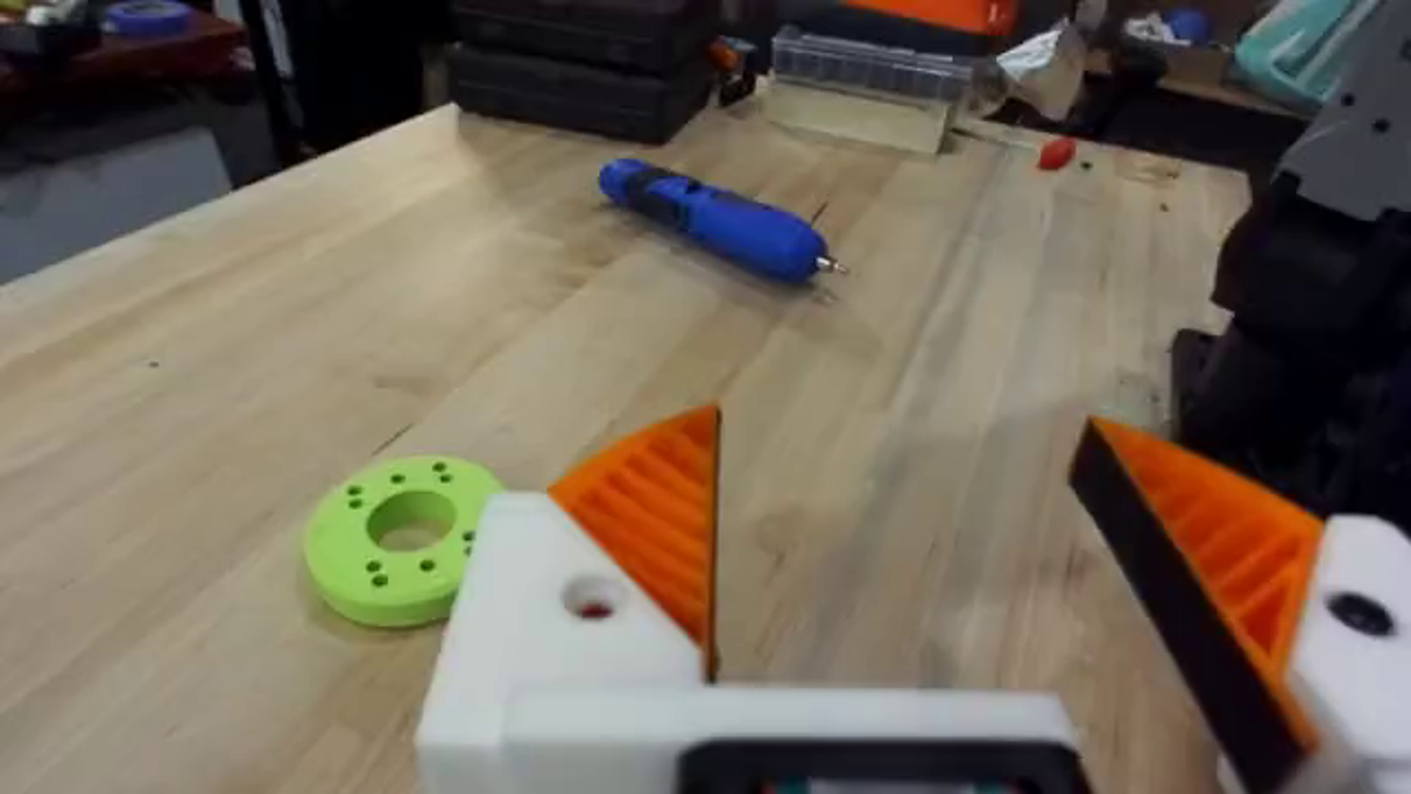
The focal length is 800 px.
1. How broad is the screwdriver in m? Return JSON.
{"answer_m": 0.044}
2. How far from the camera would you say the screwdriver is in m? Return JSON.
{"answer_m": 0.572}
